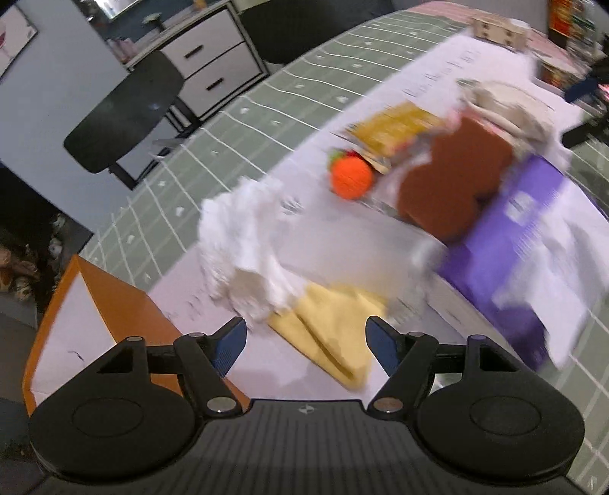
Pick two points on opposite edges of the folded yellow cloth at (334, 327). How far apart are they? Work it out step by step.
True size: about 7.4 cm
Edge pixels: (310, 360), (364, 290)
Size in pixels = sqrt((364 - 310)^2 + (360 - 290)^2) = 88 px
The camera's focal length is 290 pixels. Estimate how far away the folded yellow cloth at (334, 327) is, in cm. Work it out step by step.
Depth = focal length * true size / size in pixels = 290 * 7.4 / 88 = 24.4 cm
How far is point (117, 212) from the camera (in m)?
0.439
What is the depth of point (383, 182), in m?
0.285
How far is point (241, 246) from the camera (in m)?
0.212
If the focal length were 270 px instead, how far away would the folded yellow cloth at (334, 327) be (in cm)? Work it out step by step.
Depth = focal length * true size / size in pixels = 270 * 7.4 / 88 = 22.7 cm
